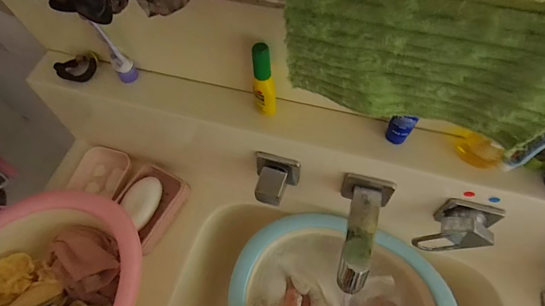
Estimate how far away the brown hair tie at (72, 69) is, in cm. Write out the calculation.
Edges: (56, 74), (98, 59)
True span ≈ 6.1 cm
Apparent span = sqrt((98 - 56)^2 + (74 - 59)^2) = 45 px
Focal length ≈ 330 px
Depth = focal length * true span / apparent span = 330 * 6.1 / 45 = 44.7 cm
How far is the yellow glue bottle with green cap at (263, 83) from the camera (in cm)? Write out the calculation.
Edges: (257, 42), (267, 115)
True span ≈ 8.3 cm
Apparent span = sqrt((267 - 257)^2 + (115 - 42)^2) = 74 px
Depth = focal length * true span / apparent span = 330 * 8.3 / 74 = 37.0 cm
